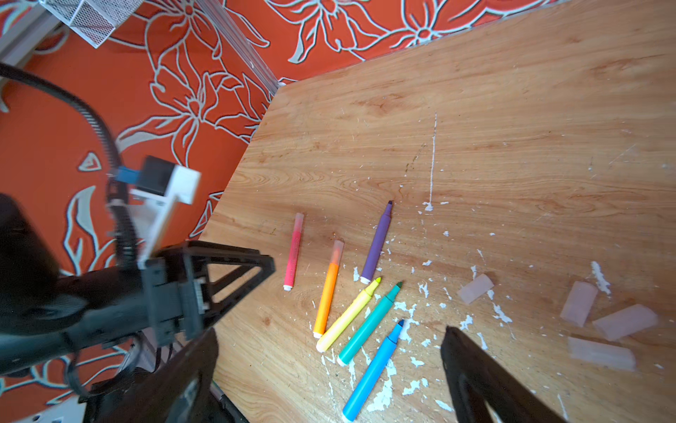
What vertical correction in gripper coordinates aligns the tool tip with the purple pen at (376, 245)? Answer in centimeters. 11.4 cm down.
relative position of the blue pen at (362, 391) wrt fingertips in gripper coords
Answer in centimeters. 3.5 cm to the right, 21.0 cm down and 9.2 cm forward.
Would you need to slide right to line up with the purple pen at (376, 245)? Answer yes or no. Yes.
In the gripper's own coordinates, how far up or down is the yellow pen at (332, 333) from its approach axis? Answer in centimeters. 20.0 cm down.
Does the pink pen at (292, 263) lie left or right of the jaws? Left.
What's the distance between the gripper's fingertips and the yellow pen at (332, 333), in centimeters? Approx. 25.2 cm.
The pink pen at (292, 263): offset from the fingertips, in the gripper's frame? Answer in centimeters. 7.1 cm to the left, 18.1 cm down and 26.7 cm forward.
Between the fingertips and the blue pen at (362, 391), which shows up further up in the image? The fingertips.
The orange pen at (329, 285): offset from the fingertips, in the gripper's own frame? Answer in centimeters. 0.4 cm to the left, 17.3 cm down and 20.9 cm forward.
